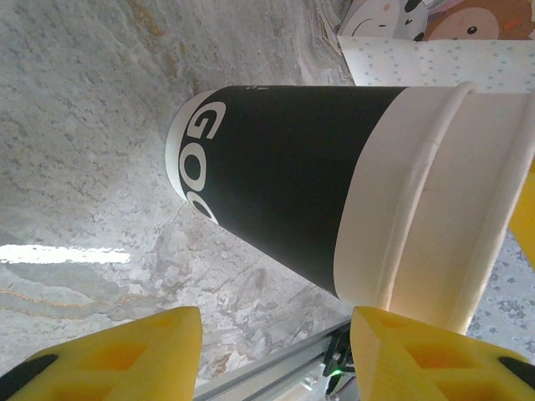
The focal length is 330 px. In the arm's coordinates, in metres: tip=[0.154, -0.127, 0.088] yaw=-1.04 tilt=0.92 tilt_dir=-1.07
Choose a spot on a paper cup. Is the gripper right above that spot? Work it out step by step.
Paper cup: at (379, 191)
Where the gripper would land: (116, 228)
Gap right in the picture ~ 0.021 m
Gap up in the picture ~ 0.039 m
Picture right, in the arm's axes = (cos(yaw), sin(yaw)) = (cos(-1.04), sin(-1.04)) = (0.506, -0.862)
Picture up, in the arm's axes = (-sin(yaw), cos(yaw)) = (0.862, 0.506)
Move = gap right * picture right + gap up * picture up = 0.021 * (0.506, -0.862) + 0.039 * (0.862, 0.506) = (0.044, 0.002) m
Target = tip + move = (0.154, -0.127) + (0.044, 0.002) = (0.198, -0.125) m
Distance to move = sqrt(0.044**2 + 0.002**2) = 0.044 m
Lined up (within 0.02 m)? 0.044 >= 0.02, so no
